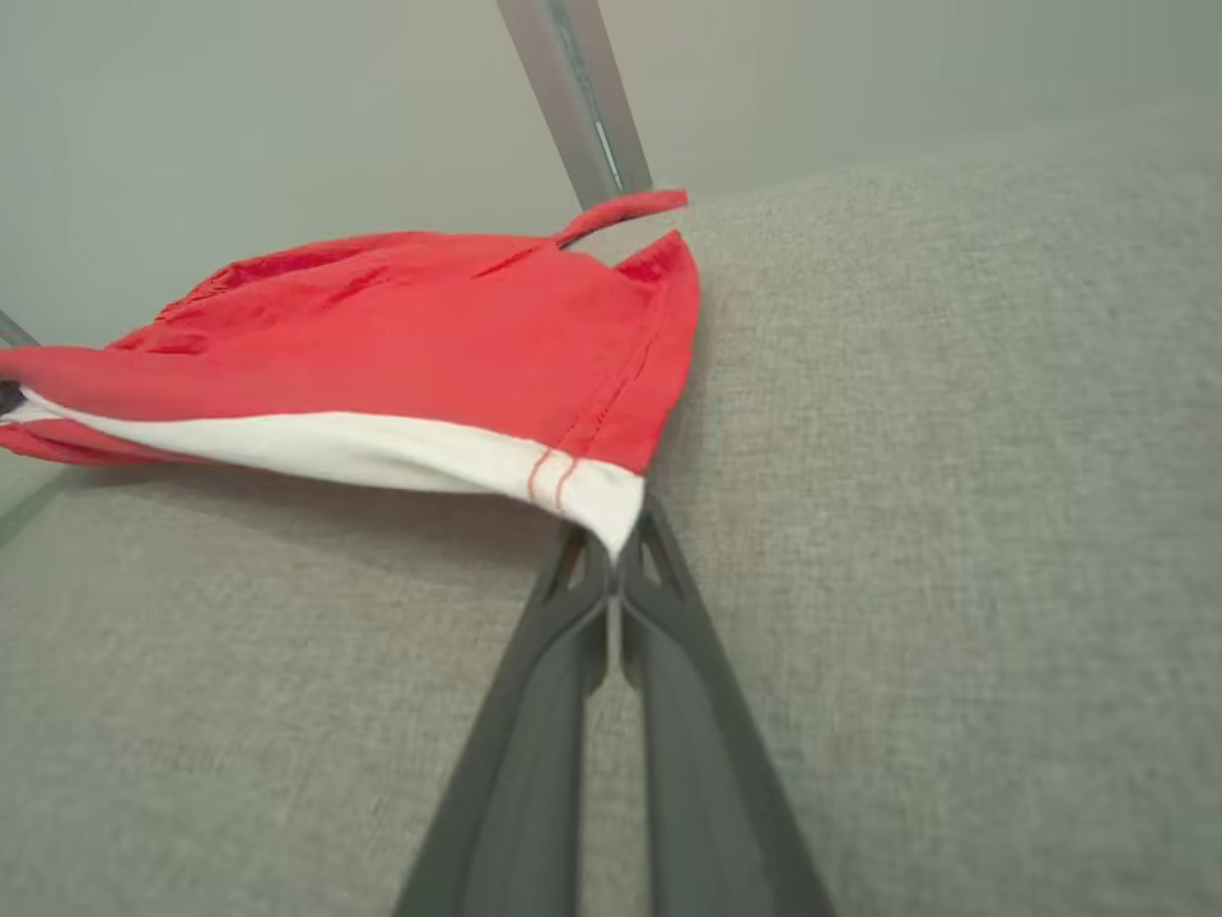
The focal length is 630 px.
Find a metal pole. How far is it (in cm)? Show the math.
Position in the image: (574, 94)
Edge pixels: (538, 106), (621, 79)
Apparent size = √((621 - 538)² + (106 - 79)²) = 87 px
Physical size ≈ 6.6 cm
Distance from the camera = focal length × physical size / apparent size = 630 × 6.6 / 87 = 47.8 cm
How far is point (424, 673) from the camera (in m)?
0.132
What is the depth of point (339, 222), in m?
0.583
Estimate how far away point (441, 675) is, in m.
0.130
